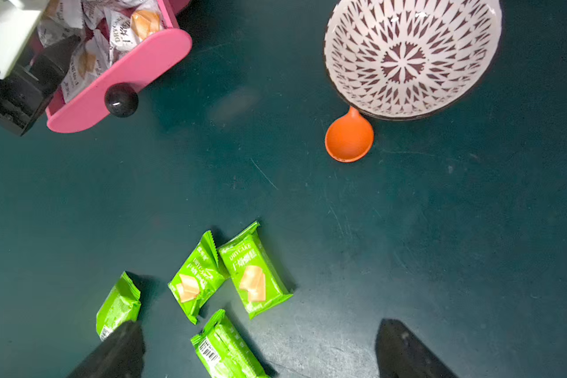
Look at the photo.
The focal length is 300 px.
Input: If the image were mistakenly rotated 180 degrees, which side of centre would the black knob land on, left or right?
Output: right
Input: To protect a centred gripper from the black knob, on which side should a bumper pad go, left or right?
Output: left
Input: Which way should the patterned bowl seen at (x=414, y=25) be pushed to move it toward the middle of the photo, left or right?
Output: left
